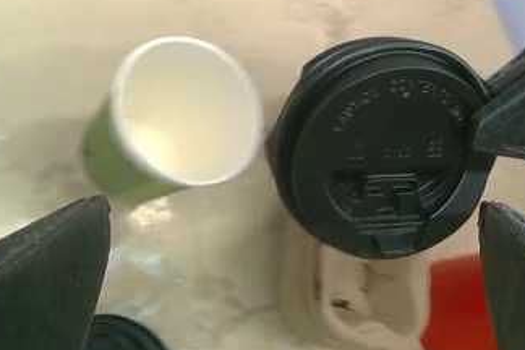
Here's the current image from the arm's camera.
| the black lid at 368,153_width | 3.0 inches. |
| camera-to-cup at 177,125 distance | 15.0 inches. |
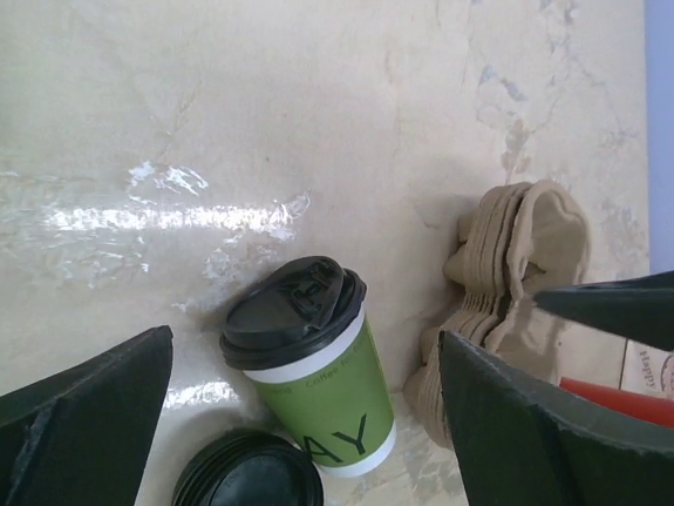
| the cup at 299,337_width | 2.8 inches. |
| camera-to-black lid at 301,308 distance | 9.9 inches. |
